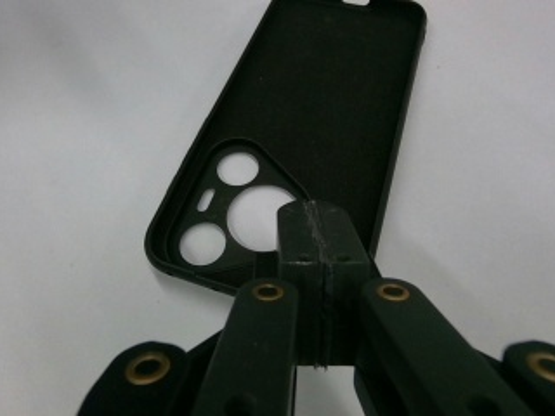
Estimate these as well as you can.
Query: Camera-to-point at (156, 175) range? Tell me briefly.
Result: Its depth is about 15.9 centimetres.
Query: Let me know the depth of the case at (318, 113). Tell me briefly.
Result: I'd estimate 17.0 centimetres.
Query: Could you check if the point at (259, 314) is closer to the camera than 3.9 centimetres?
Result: No
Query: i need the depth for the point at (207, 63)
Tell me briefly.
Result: About 18.8 centimetres.
